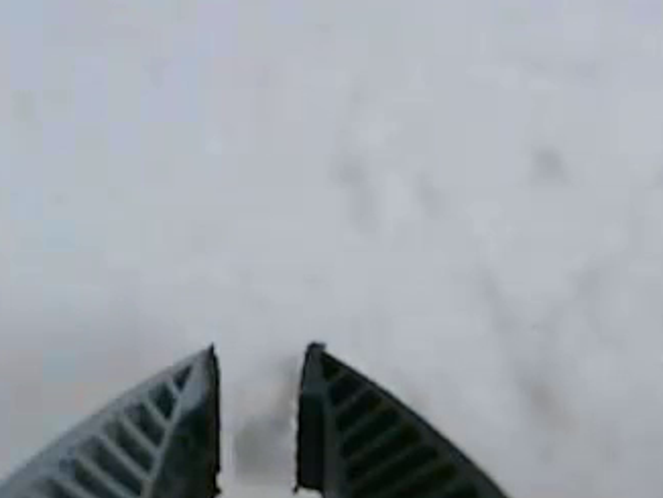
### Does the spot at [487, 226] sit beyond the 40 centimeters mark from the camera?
no

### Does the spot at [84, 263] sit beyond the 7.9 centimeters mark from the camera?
yes

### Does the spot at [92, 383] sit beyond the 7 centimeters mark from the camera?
yes

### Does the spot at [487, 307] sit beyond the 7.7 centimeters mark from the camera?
yes

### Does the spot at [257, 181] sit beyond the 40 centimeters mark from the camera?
no

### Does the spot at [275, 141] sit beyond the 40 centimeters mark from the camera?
no

